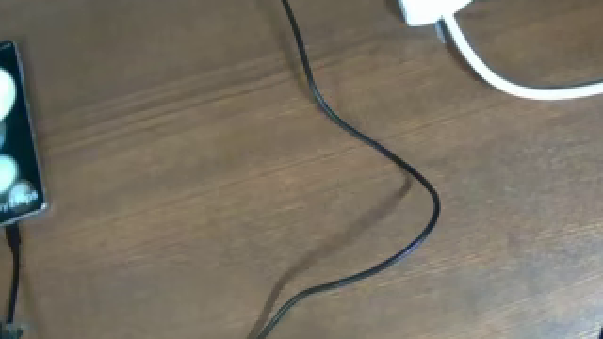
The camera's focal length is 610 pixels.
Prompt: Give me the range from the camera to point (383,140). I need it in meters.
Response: 0.490 meters or so.

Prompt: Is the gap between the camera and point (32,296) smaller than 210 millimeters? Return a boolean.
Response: false

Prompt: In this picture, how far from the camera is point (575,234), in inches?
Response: Roughly 17.9 inches.

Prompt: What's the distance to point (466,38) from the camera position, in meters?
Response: It's 0.496 meters away.

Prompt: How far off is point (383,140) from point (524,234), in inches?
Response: approx 5.0 inches

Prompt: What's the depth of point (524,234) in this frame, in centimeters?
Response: About 46.1 centimeters.

